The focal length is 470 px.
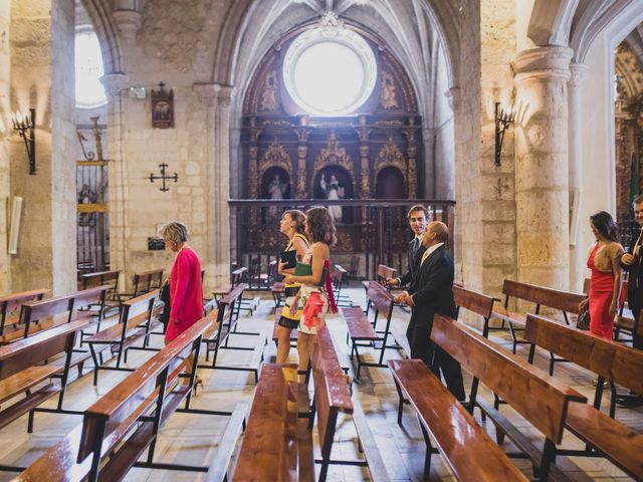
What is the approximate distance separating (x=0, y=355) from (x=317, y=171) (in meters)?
14.8

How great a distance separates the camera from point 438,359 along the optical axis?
12.1ft

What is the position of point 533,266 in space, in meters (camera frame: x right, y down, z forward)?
(2.91, 0.35, 6.45)

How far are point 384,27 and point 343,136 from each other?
4.13 metres

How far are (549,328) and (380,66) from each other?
51.4ft

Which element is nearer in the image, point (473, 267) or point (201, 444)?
point (201, 444)

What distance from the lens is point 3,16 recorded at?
219 inches

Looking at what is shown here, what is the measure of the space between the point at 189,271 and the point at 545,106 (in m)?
5.23

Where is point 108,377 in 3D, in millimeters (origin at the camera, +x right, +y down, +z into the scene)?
(-2076, 1324, 4578)

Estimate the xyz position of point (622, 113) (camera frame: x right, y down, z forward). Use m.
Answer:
(9.39, -3.97, 14.70)

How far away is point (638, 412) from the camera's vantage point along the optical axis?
366 centimetres

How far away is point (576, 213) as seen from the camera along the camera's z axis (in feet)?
23.8

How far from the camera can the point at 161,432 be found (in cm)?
330

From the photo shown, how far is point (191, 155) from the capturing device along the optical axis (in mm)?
9883

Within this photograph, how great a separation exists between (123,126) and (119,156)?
653 mm

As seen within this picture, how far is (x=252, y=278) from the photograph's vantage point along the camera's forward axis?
12109 mm

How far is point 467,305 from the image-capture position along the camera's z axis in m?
4.83

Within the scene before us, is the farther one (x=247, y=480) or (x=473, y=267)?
(x=473, y=267)

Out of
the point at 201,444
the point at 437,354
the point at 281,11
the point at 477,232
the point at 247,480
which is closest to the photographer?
the point at 247,480

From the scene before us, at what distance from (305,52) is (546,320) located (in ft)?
53.5

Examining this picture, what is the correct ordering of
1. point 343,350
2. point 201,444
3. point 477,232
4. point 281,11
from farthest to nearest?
point 281,11 → point 477,232 → point 343,350 → point 201,444

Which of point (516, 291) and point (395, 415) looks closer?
point (395, 415)

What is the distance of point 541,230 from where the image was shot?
643 cm
